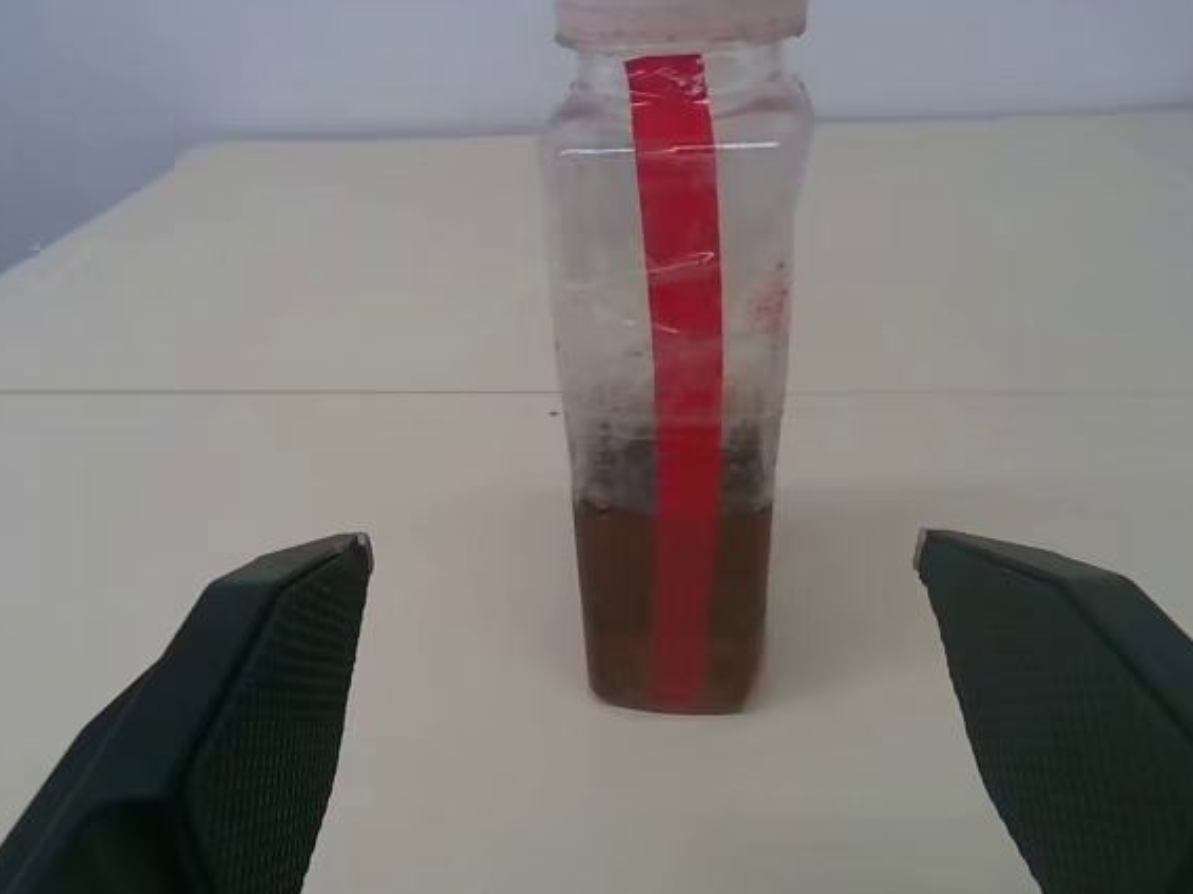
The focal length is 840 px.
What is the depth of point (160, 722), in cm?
6.1
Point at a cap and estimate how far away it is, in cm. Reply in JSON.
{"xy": [632, 13], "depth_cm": 12.5}
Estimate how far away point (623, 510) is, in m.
0.172
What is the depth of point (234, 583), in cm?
7.8
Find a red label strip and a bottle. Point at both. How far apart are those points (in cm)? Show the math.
Red label strip: pixel (670, 91), depth ≈ 13.0 cm
Bottle: pixel (674, 144), depth ≈ 13.1 cm
Offset in the image plane ≈ 0.8 cm
Depth offset = 13.1 - 13.0 = 0.1 cm
Total distance = sqrt(offset in the image plane^2 + depth offset^2) = sqrt(0.8^2 + 0.1^2) = 0.8 cm
